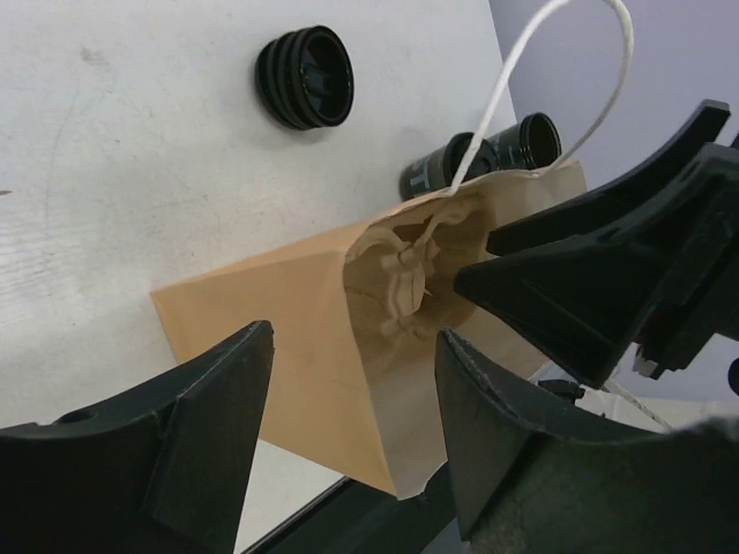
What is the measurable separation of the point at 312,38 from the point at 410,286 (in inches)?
10.22

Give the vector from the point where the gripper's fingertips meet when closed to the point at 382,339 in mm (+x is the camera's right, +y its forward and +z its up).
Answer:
(15, 156, -22)

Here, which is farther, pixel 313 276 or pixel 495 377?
pixel 313 276

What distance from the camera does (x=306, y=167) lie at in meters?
0.482

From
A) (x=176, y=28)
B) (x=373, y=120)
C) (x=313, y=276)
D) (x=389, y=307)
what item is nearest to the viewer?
(x=313, y=276)

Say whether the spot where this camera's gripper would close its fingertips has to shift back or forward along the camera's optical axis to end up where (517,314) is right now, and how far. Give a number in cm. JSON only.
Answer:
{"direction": "forward", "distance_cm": 5.6}

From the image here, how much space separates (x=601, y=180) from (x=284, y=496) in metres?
0.681

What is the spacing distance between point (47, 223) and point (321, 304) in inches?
10.42

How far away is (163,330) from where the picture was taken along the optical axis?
1.240ft

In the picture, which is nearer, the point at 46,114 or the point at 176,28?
the point at 46,114

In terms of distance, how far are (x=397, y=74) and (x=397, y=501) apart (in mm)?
528

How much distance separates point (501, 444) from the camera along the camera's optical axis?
7.6 cm

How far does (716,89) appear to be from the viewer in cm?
61.4

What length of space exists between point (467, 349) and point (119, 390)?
0.330 meters

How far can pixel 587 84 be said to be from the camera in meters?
0.725

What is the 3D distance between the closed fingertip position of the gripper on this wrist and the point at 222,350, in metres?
0.046

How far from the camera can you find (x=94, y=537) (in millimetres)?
62

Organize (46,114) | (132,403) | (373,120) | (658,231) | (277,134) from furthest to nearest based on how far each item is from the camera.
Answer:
(373,120), (277,134), (46,114), (658,231), (132,403)

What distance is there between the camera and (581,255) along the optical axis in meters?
0.174

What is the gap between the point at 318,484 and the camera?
46.4 centimetres

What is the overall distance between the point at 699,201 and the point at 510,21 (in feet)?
2.526

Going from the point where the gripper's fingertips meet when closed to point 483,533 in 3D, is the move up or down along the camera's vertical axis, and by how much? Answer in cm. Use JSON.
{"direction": "down", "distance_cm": 3.2}

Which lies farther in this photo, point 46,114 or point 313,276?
point 46,114

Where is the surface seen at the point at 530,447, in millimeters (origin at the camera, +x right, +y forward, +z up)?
(23, 63, -23)

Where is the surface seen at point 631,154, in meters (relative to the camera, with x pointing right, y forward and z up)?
(0.417, 0.711, 0.202)

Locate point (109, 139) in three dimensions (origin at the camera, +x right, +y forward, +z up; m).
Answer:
(-0.207, 0.361, 0.115)

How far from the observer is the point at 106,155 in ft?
1.179
